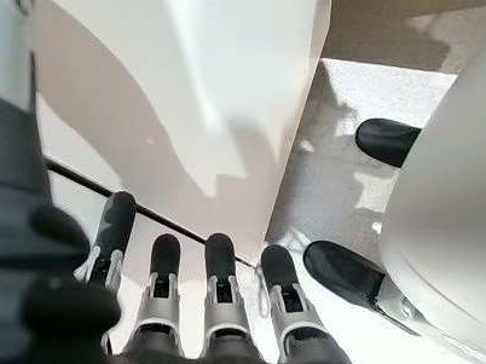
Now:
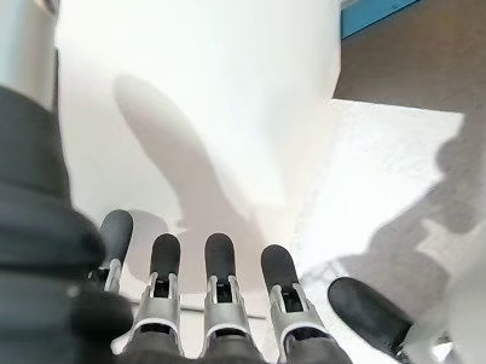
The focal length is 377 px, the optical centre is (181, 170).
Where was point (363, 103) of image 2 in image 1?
[348, 62]
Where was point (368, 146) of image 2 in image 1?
[352, 105]
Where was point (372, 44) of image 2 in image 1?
[360, 2]
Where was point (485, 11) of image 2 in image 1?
out of view
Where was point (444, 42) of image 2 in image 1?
[429, 2]
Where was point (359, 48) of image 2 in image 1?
[347, 7]
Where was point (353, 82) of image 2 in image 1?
[340, 42]
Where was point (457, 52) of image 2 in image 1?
[441, 12]
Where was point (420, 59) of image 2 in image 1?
[405, 19]
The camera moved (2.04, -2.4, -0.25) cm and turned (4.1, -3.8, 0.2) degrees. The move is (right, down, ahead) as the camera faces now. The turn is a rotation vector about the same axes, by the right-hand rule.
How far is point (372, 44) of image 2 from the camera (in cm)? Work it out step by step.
In image 1: (360, 2)
Lens distortion: too large to triangulate
Depth by eye ≈ 64.7 cm
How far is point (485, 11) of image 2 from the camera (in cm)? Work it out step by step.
In image 1: out of view, so can't triangulate
Depth by eye ≈ 62.0 cm
